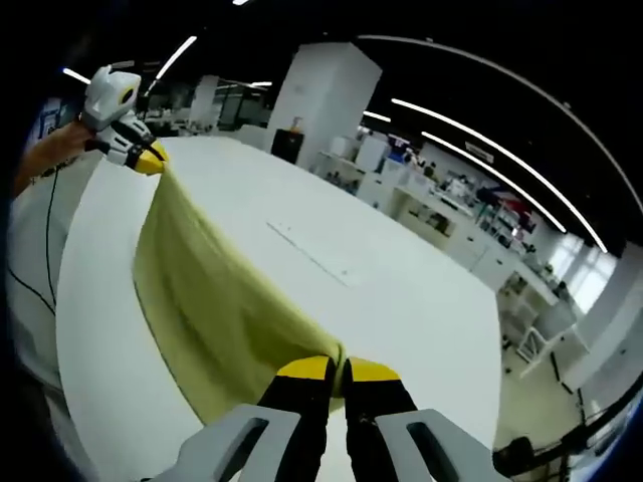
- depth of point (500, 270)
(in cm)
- 169.3 cm
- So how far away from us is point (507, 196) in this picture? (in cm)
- 448.2 cm
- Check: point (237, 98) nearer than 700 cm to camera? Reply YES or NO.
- YES
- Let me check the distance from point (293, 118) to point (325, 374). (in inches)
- 127.4 in
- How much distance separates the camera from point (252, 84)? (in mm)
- 4122 mm
